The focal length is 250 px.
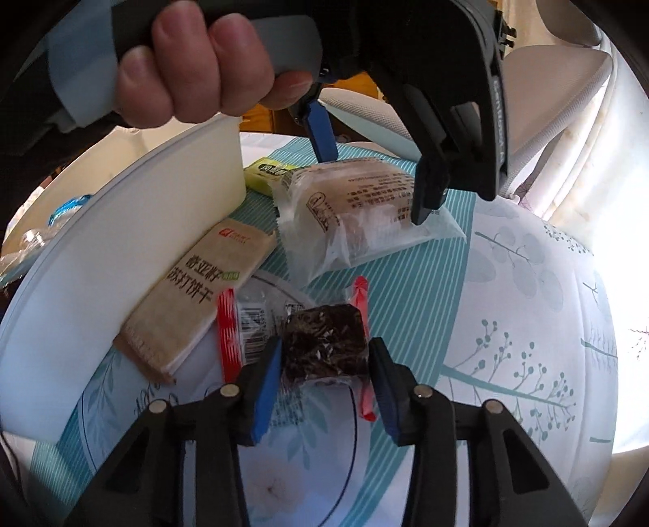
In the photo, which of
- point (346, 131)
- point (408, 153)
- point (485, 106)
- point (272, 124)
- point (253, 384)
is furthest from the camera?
point (346, 131)

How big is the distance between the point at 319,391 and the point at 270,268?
0.084 m

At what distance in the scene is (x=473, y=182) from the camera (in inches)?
3.35

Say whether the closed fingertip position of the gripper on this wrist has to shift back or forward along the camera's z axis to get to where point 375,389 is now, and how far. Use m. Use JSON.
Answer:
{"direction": "back", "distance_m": 0.032}

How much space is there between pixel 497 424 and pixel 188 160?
0.641ft

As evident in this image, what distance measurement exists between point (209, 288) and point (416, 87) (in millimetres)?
144

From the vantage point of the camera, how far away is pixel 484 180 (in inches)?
3.13

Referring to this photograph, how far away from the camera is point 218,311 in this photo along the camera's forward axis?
12.8 cm

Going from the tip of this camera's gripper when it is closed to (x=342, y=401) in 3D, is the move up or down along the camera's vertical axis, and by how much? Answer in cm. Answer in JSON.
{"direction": "down", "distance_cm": 2.4}

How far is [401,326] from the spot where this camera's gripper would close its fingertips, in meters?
0.044

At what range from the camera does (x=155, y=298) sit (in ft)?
0.432

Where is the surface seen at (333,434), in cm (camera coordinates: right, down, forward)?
(0.4, 7.4, 10.3)

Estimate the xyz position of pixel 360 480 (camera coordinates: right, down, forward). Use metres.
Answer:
(0.017, 0.095, 0.088)

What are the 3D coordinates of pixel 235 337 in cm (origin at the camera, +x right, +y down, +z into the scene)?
(-4.8, 3.1, 12.4)

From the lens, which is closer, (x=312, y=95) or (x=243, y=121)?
(x=312, y=95)

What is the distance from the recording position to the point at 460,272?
0.517 ft

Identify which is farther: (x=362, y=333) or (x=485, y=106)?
(x=362, y=333)

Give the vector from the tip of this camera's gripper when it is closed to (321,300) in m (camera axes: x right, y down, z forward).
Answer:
(-0.004, -0.024, 0.017)

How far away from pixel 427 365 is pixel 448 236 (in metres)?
0.089

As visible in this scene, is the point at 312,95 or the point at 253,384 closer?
the point at 253,384

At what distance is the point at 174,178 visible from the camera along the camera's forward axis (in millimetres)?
121

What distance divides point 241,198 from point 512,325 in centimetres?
22.8

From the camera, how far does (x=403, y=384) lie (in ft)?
0.265

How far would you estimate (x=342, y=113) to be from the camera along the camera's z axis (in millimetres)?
221

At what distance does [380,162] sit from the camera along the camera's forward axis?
16.5cm

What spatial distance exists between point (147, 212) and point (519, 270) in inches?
10.55

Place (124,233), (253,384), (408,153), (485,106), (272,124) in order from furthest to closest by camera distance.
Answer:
1. (272,124)
2. (408,153)
3. (124,233)
4. (253,384)
5. (485,106)
